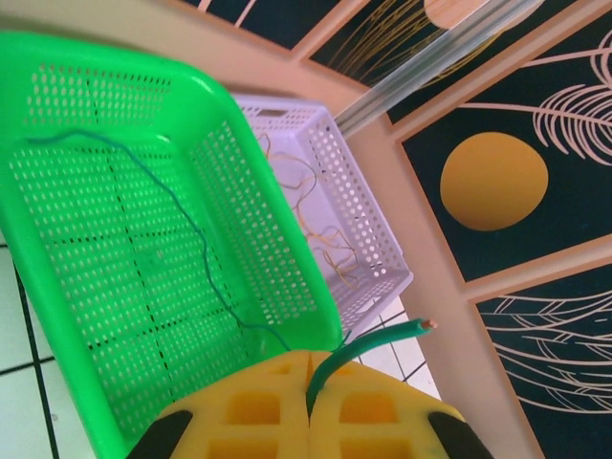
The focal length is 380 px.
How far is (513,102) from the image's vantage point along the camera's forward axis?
0.649 metres

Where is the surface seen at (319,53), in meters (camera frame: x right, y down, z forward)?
(0.025, -0.288, 0.607)

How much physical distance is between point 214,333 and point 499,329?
1.754 ft

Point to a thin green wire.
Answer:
(205, 259)

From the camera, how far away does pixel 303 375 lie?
0.254ft

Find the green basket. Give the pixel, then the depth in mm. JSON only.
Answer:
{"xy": [57, 57], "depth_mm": 310}

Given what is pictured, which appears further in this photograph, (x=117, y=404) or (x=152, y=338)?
(x=152, y=338)

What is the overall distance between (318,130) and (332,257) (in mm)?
226

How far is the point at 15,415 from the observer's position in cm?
27.3

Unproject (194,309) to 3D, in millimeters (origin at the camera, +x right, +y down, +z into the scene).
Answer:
(-118, 84, 407)

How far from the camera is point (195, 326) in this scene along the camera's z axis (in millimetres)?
399

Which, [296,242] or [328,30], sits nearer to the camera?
[296,242]

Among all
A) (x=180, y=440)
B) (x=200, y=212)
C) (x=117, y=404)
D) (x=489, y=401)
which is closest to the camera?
(x=180, y=440)

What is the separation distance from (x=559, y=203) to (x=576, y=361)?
0.862ft

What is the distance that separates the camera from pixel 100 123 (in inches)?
15.63

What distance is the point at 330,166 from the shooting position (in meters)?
0.675

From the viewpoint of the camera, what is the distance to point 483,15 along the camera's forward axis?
64.4 centimetres

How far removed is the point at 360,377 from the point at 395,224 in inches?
29.22

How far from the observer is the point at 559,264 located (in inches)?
24.55

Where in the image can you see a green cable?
(373, 342)
